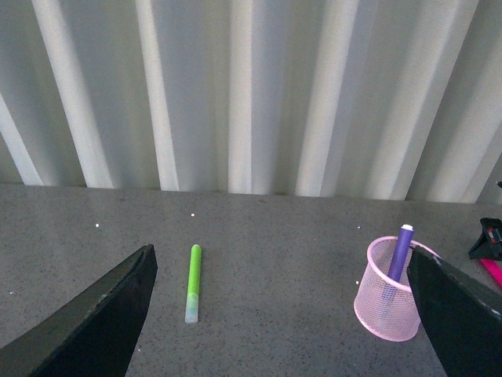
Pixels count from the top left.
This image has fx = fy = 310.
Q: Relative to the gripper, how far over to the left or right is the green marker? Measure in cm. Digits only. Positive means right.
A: -8.9
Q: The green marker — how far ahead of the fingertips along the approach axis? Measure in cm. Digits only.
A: 24.8
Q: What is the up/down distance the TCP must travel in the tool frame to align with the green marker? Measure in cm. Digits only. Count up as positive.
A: -25.8
